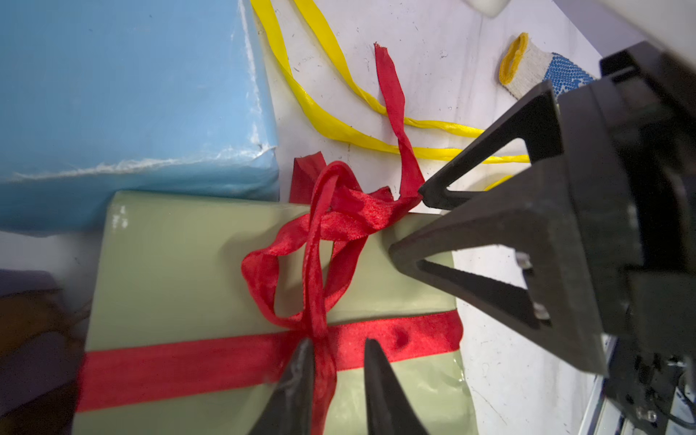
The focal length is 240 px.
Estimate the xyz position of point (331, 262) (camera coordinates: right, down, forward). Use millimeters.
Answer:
(-5, 22, 120)

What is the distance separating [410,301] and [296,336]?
60 mm

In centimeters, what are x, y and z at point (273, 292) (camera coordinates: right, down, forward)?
(-3.1, 3.3, 11.0)

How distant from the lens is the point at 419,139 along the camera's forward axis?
0.227 meters

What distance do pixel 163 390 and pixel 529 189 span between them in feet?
0.473

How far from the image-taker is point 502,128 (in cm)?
12.1

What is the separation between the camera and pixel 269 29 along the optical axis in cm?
20.2

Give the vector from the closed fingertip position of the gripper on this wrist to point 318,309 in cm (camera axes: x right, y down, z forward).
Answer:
(-1.1, -1.1, 1.3)

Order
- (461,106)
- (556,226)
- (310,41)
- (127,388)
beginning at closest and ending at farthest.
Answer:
1. (556,226)
2. (127,388)
3. (310,41)
4. (461,106)

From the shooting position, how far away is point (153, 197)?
0.359ft

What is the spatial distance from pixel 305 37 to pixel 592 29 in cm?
38.6

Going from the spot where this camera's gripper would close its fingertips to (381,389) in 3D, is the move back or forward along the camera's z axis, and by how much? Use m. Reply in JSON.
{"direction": "back", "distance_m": 0.026}

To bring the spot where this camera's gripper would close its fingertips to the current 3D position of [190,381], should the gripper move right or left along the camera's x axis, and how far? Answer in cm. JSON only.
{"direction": "left", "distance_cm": 6.2}

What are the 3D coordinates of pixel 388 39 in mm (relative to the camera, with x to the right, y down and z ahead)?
(44, -159, 237)

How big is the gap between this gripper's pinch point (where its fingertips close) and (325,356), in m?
0.019

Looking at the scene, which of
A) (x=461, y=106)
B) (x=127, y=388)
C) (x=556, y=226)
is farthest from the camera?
(x=461, y=106)

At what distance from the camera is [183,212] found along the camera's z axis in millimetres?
111

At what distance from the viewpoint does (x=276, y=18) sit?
0.682 feet

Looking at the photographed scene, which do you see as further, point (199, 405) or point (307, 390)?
point (199, 405)

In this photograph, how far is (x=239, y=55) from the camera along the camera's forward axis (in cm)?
11.4

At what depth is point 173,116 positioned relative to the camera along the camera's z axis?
0.337 feet

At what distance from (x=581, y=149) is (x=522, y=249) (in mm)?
29

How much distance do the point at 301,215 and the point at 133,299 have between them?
7.6 centimetres

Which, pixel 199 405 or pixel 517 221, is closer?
pixel 517 221

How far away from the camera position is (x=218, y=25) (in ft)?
0.374
